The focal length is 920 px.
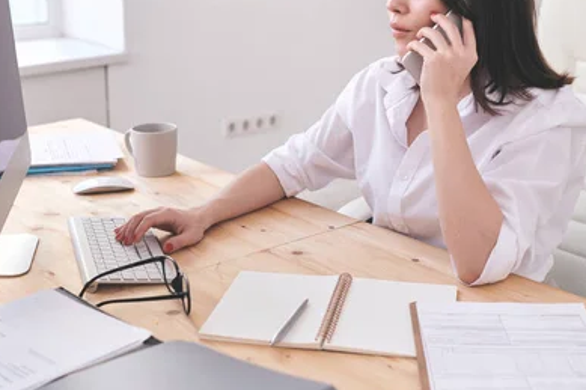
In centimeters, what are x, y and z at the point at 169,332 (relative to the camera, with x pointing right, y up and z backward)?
(-15, -17, -111)

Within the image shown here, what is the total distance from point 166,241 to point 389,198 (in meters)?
0.40

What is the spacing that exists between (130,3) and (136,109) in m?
0.36

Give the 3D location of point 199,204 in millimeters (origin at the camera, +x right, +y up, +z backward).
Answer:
(-163, -16, -1591)

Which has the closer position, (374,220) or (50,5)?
(374,220)

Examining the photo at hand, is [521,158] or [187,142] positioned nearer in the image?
[521,158]

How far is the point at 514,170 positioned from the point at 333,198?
2169 mm

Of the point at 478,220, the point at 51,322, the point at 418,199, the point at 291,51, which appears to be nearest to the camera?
the point at 51,322

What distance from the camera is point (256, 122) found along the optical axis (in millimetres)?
3437

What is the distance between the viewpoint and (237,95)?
3357 millimetres

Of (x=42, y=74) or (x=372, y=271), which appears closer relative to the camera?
(x=372, y=271)

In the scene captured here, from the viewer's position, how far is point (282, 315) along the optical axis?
1.14 meters

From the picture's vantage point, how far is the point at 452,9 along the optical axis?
4.73 feet

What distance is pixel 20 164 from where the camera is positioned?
1.43 meters

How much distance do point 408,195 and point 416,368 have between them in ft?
1.81

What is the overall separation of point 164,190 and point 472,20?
2.05 feet

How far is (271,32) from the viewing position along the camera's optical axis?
11.1ft

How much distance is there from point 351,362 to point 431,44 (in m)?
0.59

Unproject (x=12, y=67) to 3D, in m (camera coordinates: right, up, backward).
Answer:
(-0.44, 0.20, -1.41)

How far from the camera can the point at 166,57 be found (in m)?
3.12

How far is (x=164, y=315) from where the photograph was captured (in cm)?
115

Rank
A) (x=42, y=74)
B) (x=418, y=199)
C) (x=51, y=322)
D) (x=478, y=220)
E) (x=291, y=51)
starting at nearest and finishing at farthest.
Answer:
1. (x=51, y=322)
2. (x=478, y=220)
3. (x=418, y=199)
4. (x=42, y=74)
5. (x=291, y=51)

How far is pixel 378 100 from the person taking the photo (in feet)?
5.36
